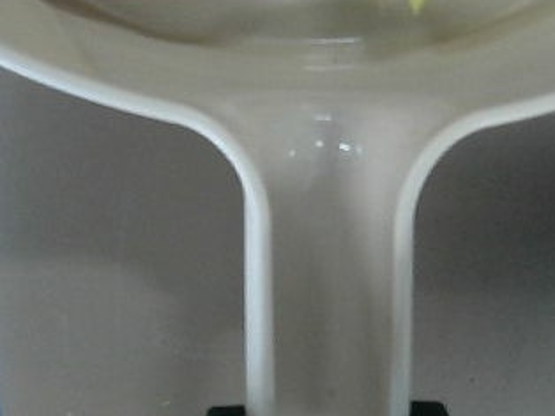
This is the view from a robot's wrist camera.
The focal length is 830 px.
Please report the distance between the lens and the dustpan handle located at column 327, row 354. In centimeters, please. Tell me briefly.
Close to 16.1 centimeters.

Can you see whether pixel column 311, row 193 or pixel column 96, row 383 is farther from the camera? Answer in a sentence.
It would be pixel column 96, row 383.

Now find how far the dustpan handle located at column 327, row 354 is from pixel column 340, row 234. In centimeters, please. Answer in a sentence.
I get 2.4 centimeters.

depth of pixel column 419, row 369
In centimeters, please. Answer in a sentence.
The camera is 23.0 centimeters from pixel column 419, row 369.

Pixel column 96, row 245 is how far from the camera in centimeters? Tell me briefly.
About 21.7 centimeters.

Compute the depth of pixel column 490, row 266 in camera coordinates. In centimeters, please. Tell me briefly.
About 22.3 centimeters from the camera.

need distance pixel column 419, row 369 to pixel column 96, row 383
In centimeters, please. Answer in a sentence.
The distance is about 9.0 centimeters.

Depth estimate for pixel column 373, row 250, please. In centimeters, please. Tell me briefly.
15.7 centimeters, roughly.

